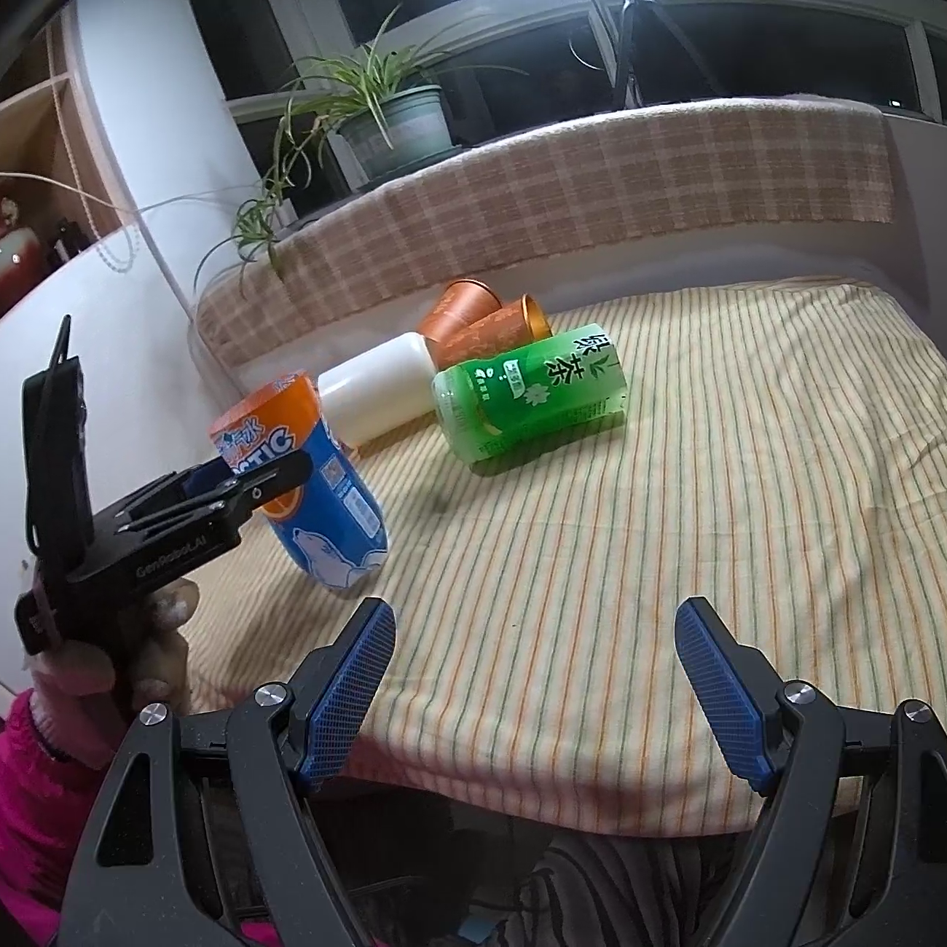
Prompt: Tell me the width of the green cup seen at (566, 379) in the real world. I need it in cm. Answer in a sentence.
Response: The physical width of the green cup seen at (566, 379) comes out to 5.7 cm.

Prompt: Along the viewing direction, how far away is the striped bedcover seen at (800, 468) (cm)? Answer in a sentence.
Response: Seen from the camera, the striped bedcover seen at (800, 468) lies at a depth of 21.6 cm.

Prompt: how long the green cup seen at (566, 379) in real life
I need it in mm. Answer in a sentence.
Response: The longest measurement of the green cup seen at (566, 379) is around 115 mm.

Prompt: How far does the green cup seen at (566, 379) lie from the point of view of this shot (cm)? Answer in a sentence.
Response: The green cup seen at (566, 379) sits 26.8 cm from the camera.

